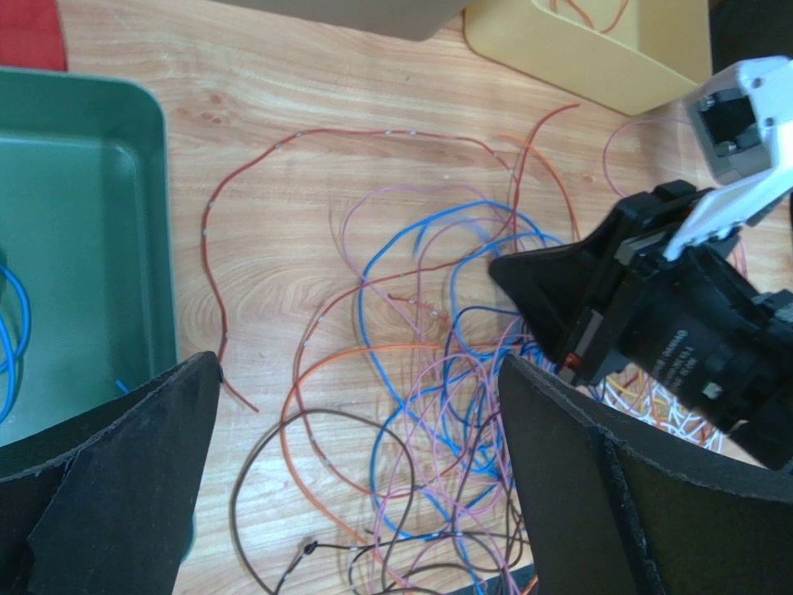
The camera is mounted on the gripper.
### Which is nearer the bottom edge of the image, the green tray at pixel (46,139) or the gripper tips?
the gripper tips

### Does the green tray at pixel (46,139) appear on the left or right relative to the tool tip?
left

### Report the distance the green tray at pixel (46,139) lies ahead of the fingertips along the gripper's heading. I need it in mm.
approx. 124 mm

